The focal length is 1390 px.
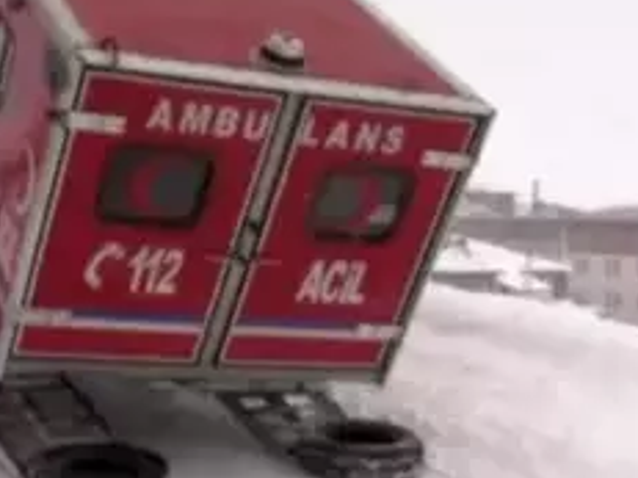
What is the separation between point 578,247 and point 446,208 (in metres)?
43.9

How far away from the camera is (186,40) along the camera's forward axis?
22.8ft

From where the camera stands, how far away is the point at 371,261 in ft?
25.7

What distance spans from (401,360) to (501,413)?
167 centimetres

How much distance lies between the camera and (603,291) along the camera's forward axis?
48.4m

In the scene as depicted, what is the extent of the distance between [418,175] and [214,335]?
141 cm

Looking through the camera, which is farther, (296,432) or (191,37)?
(296,432)

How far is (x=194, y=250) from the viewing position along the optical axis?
23.9ft

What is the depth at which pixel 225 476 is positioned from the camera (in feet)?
27.2

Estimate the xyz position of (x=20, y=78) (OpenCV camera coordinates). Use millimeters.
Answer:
(-1592, -855, 7299)

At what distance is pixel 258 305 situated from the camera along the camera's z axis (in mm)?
7629

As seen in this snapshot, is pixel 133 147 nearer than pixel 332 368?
Yes

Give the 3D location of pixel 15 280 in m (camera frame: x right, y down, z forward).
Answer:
(-1.54, 0.22, 6.97)

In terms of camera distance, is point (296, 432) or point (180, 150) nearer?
point (180, 150)

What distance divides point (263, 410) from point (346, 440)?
680 millimetres

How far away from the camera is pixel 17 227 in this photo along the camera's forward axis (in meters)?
7.02

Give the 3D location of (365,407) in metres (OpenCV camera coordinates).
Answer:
(0.32, 1.17, 9.88)

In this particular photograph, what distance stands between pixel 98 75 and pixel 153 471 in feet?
7.54

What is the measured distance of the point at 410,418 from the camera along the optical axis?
9.58 m

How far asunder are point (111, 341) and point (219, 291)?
636mm

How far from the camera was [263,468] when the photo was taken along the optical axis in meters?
8.55
